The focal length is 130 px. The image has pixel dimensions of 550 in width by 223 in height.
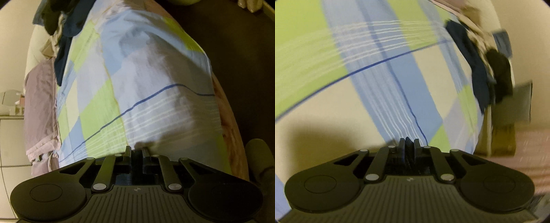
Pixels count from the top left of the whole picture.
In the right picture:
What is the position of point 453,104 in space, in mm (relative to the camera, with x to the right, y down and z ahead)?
(114, -15, 327)

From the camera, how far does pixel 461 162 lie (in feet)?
0.235

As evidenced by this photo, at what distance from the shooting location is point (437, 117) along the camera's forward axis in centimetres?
26.8

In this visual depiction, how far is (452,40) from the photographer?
0.390 metres

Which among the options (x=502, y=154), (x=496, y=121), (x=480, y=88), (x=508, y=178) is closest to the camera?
(x=508, y=178)

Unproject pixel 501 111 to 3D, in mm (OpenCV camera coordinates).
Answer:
(728, 5, 838)

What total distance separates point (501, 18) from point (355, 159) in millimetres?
1101

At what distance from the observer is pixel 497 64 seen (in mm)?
528

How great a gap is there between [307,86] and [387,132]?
12.0 centimetres

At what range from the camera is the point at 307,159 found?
0.094 m

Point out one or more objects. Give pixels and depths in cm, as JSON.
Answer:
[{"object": "checked bedsheet", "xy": [361, 96], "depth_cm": 15.0}]

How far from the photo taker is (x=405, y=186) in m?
0.054

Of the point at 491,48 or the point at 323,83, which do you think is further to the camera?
the point at 491,48

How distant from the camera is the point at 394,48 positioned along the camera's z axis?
19.4cm

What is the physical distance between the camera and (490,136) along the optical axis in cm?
83.7

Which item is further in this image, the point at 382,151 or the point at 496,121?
the point at 496,121

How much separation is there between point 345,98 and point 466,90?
406 mm

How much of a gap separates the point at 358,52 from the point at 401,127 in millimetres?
125
